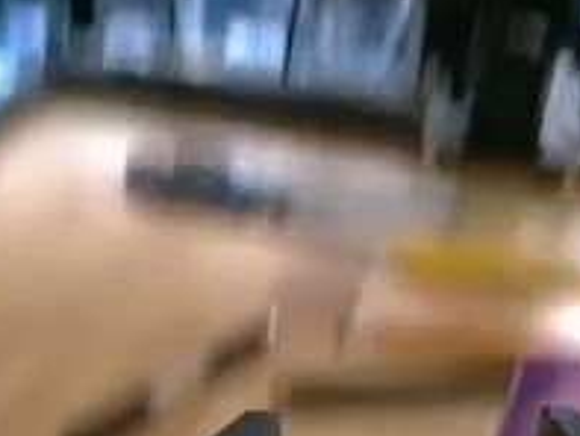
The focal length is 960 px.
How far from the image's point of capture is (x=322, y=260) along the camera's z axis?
21.91 inches

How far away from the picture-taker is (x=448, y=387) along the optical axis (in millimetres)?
448

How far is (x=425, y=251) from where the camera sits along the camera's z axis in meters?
0.581

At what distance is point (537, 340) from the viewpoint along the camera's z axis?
495 mm

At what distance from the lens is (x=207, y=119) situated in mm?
775

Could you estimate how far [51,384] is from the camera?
414 millimetres

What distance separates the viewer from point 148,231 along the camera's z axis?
0.569m

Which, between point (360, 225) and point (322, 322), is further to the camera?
point (360, 225)

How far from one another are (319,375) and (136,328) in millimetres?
94

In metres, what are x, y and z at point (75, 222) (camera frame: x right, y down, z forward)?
(-0.128, 0.003, 0.571)

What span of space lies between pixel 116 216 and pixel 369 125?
27.4cm

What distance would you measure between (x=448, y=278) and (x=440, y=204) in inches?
4.54

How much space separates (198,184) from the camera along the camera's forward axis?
0.645m

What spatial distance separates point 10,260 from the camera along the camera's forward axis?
515 mm

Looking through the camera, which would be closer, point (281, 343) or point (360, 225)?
point (281, 343)

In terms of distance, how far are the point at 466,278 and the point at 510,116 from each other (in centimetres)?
22.1

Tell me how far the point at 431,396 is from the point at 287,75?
470 mm

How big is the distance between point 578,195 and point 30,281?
1.335ft

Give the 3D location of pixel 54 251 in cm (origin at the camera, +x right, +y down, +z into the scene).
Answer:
(-13.1, 2.0, 53.2)

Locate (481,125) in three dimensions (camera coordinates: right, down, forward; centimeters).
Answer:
(14.9, -7.1, 74.6)
